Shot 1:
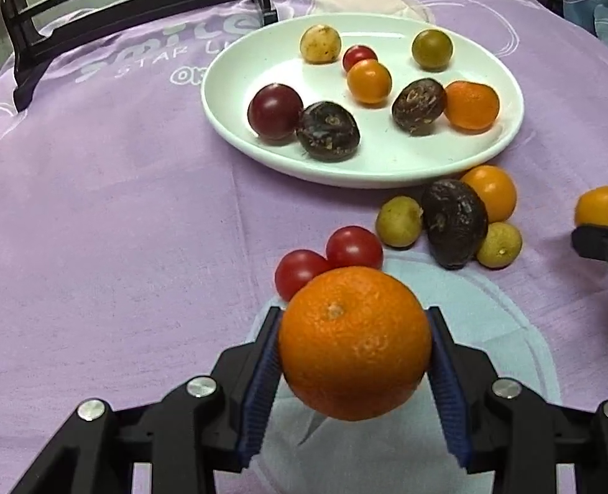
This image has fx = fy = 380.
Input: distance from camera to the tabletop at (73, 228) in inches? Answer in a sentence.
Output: The distance between the lens and the tabletop at (73, 228) is 9.4 in.
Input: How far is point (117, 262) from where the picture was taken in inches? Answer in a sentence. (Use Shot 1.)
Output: From where the picture was taken, point (117, 262) is about 8.6 in away.
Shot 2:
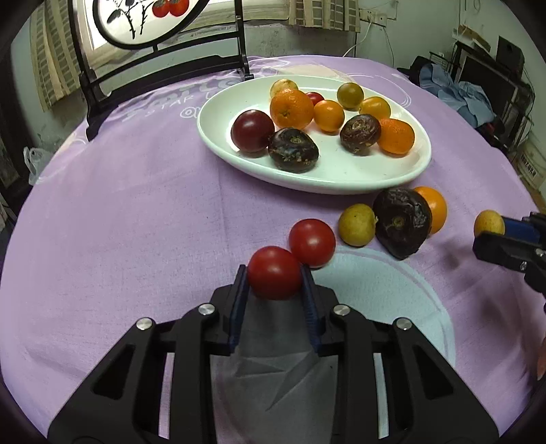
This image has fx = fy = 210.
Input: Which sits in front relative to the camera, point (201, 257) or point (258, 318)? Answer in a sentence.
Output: Between point (201, 257) and point (258, 318), the one closer to the camera is point (258, 318).
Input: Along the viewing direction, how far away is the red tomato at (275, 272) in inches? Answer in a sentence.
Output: The estimated depth of the red tomato at (275, 272) from the camera is 4.1 in.
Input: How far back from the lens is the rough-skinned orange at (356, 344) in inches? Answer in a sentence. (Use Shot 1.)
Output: The estimated depth of the rough-skinned orange at (356, 344) from the camera is 3.6 in.
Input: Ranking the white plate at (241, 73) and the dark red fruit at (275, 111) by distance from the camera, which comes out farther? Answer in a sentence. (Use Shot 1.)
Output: Depth comparison of the white plate at (241, 73) and the dark red fruit at (275, 111): the farther is the white plate.
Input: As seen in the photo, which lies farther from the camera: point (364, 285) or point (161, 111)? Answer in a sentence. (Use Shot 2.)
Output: Between point (364, 285) and point (161, 111), the more distant from the lens is point (161, 111).
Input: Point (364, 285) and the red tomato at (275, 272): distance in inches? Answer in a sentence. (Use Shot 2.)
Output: The estimated distance from the red tomato at (275, 272) to point (364, 285) is 2.4 in.
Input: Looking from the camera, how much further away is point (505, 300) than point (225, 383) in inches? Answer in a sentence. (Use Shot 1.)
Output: Subtracting the depth of point (225, 383) from that of point (505, 300) gives 3.9 in.
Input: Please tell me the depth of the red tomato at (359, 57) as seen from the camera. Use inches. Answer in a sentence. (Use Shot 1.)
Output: Seen from the camera, the red tomato at (359, 57) lies at a depth of 11.4 in.
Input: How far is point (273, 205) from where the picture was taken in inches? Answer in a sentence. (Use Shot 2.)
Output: From where the picture was taken, point (273, 205) is about 6.2 in away.
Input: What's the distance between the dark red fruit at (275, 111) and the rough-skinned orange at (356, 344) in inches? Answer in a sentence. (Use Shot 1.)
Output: The distance from the dark red fruit at (275, 111) to the rough-skinned orange at (356, 344) is 7.3 in.
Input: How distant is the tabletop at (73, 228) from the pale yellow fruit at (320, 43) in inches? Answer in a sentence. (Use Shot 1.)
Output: The vector from the pale yellow fruit at (320, 43) to the tabletop at (73, 228) has a length of 10.1 in.
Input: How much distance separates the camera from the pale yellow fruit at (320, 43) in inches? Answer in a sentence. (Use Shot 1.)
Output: The image puts the pale yellow fruit at (320, 43) at a depth of 12.1 in.
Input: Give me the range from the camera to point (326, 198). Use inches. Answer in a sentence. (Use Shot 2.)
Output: Point (326, 198) has a depth from the camera of 6.3 in.
